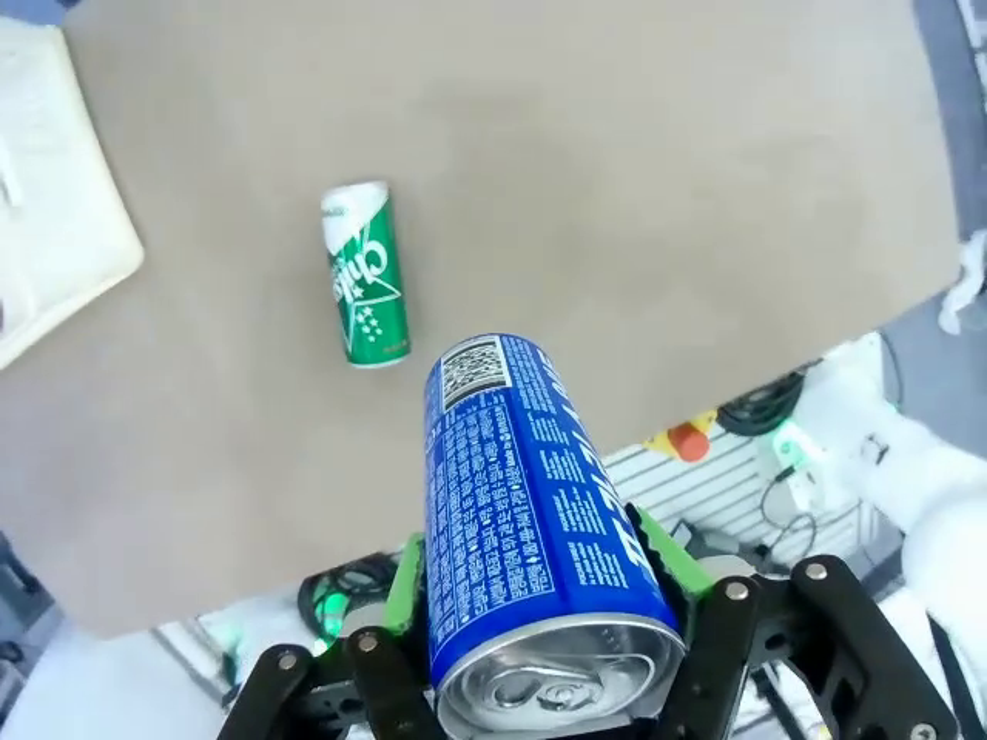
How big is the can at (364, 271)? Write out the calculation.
Actual size ≈ 13.3 cm
Opposite edges: (352, 186), (379, 366)
Size in the image = √((379 - 352)² + (366 - 186)²) = 182 px
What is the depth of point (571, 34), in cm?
37.4
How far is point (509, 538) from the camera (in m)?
0.104
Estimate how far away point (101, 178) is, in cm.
35.2
